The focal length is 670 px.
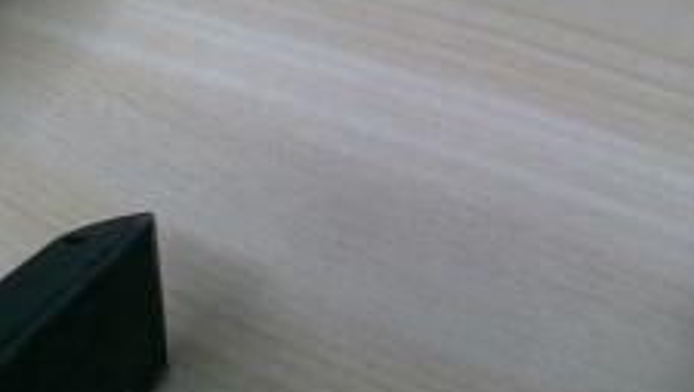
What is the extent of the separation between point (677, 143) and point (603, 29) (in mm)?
27

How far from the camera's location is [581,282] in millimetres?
100

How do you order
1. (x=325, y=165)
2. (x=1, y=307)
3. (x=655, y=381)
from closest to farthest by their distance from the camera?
1. (x=1, y=307)
2. (x=655, y=381)
3. (x=325, y=165)

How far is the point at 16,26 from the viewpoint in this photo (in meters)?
0.133

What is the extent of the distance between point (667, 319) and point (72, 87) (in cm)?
10.8

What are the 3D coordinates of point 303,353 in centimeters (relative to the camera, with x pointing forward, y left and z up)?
(9.9, 0.6, -2.3)

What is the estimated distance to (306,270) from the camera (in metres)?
0.105

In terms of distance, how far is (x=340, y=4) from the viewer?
130 millimetres

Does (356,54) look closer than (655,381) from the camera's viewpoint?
No

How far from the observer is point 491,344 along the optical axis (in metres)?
0.097

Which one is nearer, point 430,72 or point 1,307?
point 1,307

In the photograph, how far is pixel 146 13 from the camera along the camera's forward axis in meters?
0.132

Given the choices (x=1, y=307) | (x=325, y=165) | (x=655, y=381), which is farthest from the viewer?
(x=325, y=165)

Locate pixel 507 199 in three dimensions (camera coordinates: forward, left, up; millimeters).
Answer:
(107, -26, -1)

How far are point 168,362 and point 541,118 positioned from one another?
2.82 inches

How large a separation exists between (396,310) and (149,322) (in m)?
0.037

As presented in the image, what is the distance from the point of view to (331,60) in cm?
12.3

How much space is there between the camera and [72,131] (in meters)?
0.120

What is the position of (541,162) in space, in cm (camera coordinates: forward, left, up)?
(11.0, -3.3, 0.6)

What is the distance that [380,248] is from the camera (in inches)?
4.15

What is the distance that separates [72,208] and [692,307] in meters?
0.099

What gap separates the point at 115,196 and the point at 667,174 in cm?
9.1

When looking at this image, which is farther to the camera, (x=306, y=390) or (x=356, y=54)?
(x=356, y=54)
